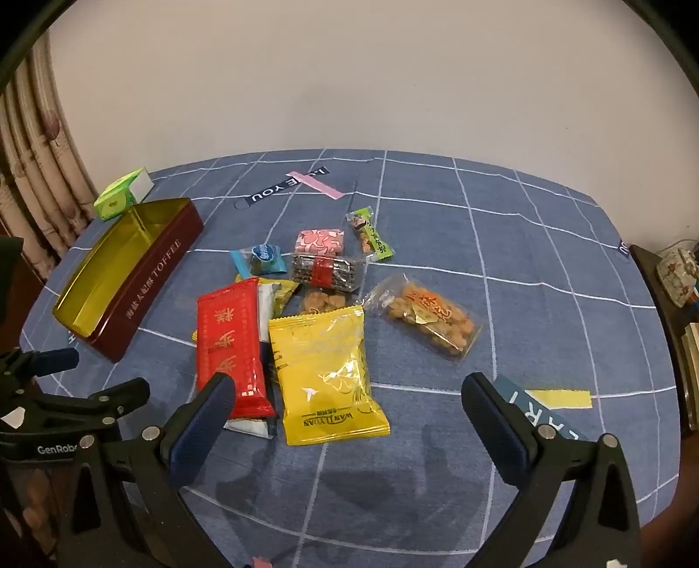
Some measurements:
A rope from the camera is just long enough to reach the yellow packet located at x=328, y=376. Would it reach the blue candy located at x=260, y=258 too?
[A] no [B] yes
[A] no

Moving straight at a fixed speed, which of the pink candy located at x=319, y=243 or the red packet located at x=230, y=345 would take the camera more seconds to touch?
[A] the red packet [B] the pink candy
[B] the pink candy

